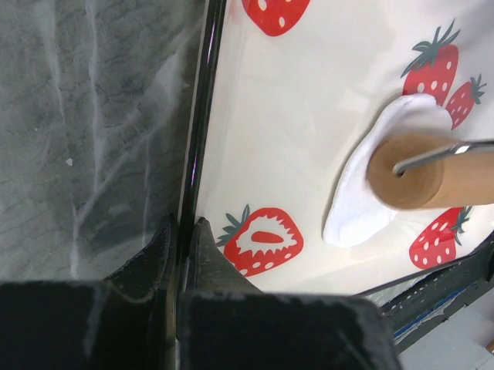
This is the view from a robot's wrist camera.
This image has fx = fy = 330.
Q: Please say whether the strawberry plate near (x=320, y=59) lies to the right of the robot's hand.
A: Yes
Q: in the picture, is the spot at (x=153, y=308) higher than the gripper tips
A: No
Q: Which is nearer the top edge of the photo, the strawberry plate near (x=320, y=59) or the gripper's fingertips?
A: The strawberry plate near (x=320, y=59)
